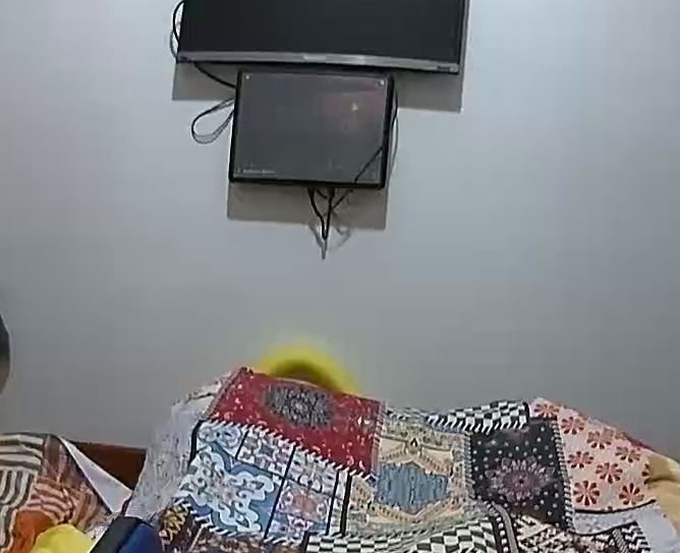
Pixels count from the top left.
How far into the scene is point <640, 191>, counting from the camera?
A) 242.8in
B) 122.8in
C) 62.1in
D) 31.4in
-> C
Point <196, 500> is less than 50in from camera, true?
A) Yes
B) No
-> A
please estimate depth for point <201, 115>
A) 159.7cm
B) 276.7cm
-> A
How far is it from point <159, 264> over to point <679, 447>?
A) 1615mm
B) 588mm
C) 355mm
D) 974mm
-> A
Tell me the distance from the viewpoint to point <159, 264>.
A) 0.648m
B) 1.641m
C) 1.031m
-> B
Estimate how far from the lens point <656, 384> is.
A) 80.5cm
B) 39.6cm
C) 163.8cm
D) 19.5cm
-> C
